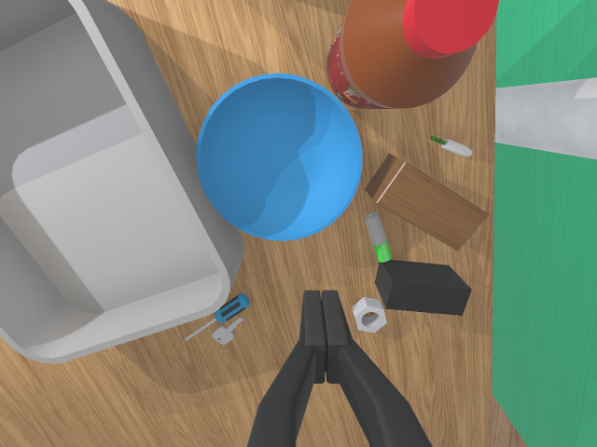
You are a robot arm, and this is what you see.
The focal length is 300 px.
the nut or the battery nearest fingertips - The battery.
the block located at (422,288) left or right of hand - Right.
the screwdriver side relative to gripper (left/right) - Left.
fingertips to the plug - 12.7cm to the right, 5.6cm up and 15.6cm forward.
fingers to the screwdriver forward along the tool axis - 14.9cm.
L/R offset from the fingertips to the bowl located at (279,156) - 2.8cm to the left.
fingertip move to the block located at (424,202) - 9.3cm to the right, 1.6cm up and 11.8cm forward.
